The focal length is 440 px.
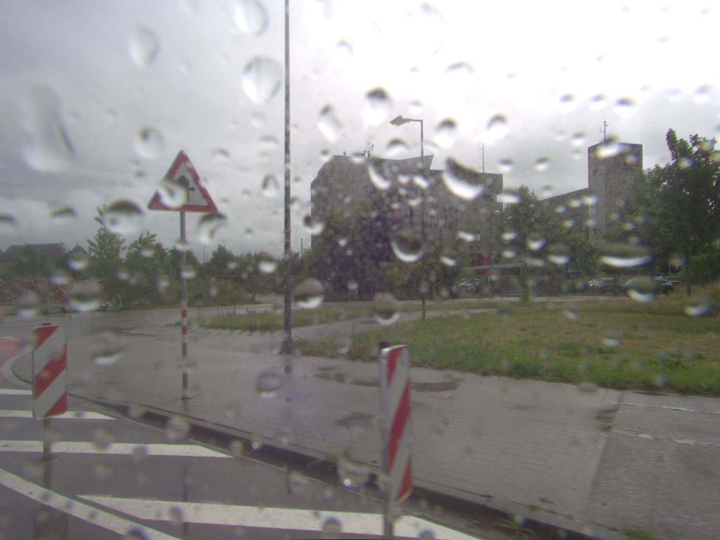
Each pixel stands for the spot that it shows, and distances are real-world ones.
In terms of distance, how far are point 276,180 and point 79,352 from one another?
290 cm

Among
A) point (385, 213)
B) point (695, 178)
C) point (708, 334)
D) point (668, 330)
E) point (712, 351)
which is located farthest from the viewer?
point (385, 213)

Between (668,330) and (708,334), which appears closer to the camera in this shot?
(708,334)

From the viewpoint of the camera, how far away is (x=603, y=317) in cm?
1669

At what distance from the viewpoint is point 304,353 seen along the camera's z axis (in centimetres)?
853

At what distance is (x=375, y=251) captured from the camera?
2310 centimetres

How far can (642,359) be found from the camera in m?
7.91

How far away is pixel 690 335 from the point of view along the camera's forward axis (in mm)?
11033

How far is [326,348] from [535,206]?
23.6 metres

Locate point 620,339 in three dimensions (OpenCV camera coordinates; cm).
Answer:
(617, 158, 1070)

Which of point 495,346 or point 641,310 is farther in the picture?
point 641,310

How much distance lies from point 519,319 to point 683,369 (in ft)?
32.4

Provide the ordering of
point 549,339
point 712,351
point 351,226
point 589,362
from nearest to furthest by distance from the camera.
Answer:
point 589,362 → point 712,351 → point 549,339 → point 351,226

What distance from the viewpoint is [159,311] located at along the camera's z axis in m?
25.2

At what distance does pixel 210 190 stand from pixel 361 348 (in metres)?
3.87

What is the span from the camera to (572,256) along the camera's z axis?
43.5m

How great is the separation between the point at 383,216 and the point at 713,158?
1369 cm

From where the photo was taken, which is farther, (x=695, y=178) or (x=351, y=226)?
(x=351, y=226)

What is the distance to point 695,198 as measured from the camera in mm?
16994

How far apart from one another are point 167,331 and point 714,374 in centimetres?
1347

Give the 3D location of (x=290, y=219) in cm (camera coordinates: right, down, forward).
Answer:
(-145, -100, 913)

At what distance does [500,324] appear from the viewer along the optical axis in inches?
568

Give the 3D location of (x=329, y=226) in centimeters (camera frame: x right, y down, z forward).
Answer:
(-288, -390, 4105)
